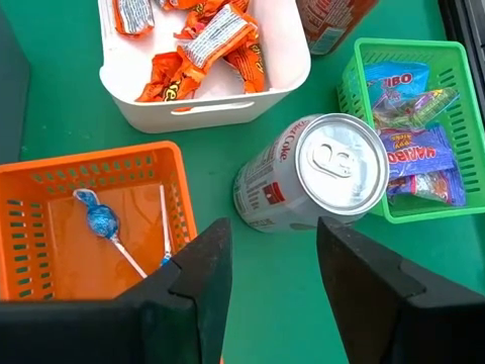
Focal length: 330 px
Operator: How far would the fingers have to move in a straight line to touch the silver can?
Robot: about 6.4 centimeters
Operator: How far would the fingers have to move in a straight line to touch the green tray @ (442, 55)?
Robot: about 28.8 centimeters
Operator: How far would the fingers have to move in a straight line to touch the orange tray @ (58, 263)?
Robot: about 19.4 centimeters
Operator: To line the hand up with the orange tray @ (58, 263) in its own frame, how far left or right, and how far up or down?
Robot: left: 14.3 centimeters, then down: 8.3 centimeters
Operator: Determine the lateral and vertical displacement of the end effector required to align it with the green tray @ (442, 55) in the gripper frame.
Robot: right: 17.3 centimeters, then up: 5.9 centimeters
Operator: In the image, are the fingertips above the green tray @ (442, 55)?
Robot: no
